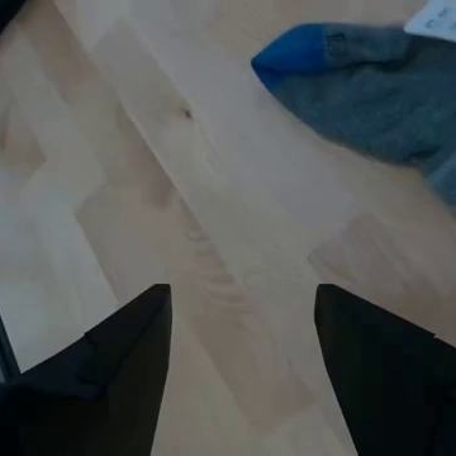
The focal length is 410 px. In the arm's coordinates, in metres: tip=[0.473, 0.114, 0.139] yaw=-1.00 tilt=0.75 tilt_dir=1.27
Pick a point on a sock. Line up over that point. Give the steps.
Sock: at (403, 94)
Spot straight below the gripper: (349, 304)
Gap right in the picture: about 0.037 m
Gap up in the picture: about 0.111 m
Picture right, in the arm's axes = (cos(yaw), sin(yaw)) = (cos(-1.00), sin(-1.00)) = (0.540, -0.841)
Picture up, in the arm's axes = (-sin(yaw), cos(yaw)) = (0.841, 0.540)
Move = gap right * picture right + gap up * picture up = 0.037 * (0.540, -0.841) + 0.111 * (0.841, 0.540) = (0.113, 0.029) m
Target = tip + move = (0.473, 0.114) + (0.113, 0.029) = (0.586, 0.143) m
Length of the move = sqrt(0.113^2 + 0.029^2) = 0.117 m
Already lined up (within 0.02 m)? 0.117 >= 0.02, so no
